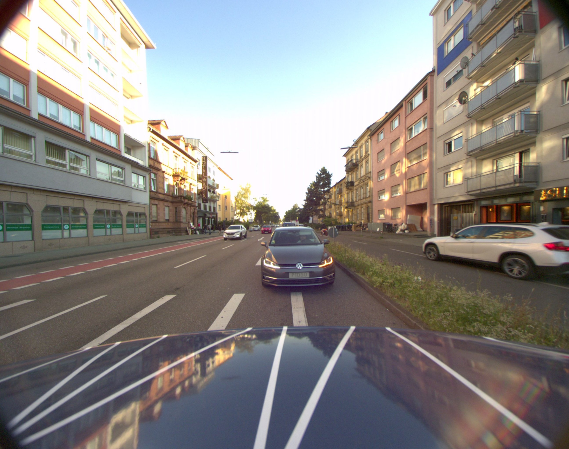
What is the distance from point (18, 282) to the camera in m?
6.85

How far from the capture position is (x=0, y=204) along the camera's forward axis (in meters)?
11.3

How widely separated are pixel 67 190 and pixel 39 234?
3.32m

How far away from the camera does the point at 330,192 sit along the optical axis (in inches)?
2029

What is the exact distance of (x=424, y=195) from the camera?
1983cm

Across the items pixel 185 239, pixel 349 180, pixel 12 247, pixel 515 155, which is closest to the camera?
pixel 12 247

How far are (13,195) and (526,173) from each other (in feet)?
95.2

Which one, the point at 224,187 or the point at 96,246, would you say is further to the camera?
the point at 224,187

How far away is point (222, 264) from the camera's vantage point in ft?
28.1

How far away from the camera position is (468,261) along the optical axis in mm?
6646

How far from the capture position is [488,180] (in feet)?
42.3

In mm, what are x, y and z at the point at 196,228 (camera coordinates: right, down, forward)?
(-14401, 362, 32151)

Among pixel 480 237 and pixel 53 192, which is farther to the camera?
pixel 53 192

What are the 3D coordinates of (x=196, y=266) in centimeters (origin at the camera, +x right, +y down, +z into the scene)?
(-371, 168, 834)

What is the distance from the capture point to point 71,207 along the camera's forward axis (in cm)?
1463

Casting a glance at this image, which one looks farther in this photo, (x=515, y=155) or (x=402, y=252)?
(x=515, y=155)

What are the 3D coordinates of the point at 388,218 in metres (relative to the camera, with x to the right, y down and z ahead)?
(14.10, -1.14, 27.35)

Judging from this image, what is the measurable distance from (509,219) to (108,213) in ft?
108

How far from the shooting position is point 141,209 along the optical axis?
21889 millimetres

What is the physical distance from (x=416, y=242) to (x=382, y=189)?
49.0 feet

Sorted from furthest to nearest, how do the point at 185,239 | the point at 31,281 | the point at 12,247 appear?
the point at 185,239
the point at 12,247
the point at 31,281

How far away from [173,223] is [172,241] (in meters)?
7.77

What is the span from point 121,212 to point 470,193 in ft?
96.3
